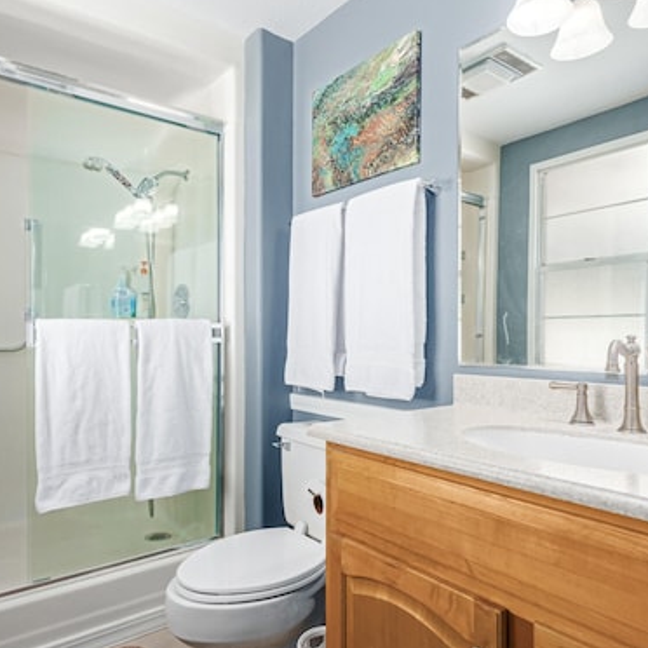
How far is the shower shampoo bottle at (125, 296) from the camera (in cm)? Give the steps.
Endpoints: (125, 268), (125, 318)
Physical span ~ 19.7 cm
Span in pixels = 318 - 268 = 50 px
Focal length ~ 490 px
Distance = focal length * physical span / span in pixels = 490 * 19.7 / 50 = 193.1 cm
